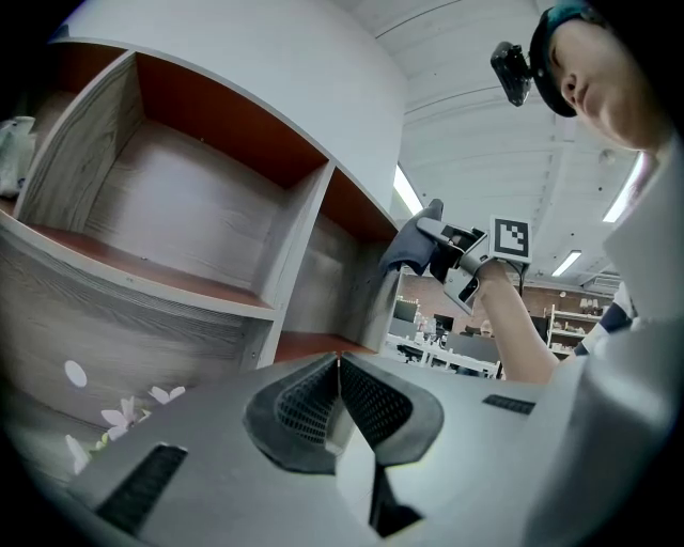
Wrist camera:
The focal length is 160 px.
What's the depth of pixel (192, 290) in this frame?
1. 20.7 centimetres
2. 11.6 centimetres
2. 11.6 centimetres
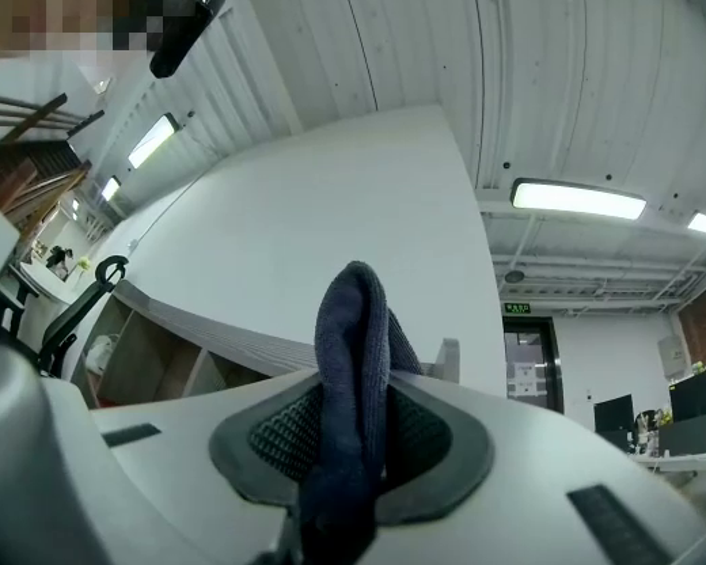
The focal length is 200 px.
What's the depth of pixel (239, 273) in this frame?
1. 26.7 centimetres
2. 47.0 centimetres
2. 47.0 centimetres
